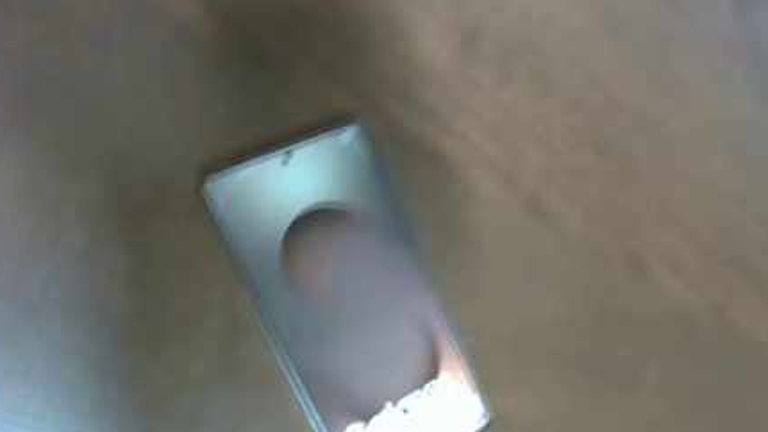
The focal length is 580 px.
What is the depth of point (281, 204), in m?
0.247
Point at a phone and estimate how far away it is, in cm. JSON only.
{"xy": [304, 207], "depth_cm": 25.2}
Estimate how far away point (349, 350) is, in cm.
26.5
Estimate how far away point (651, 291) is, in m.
0.377
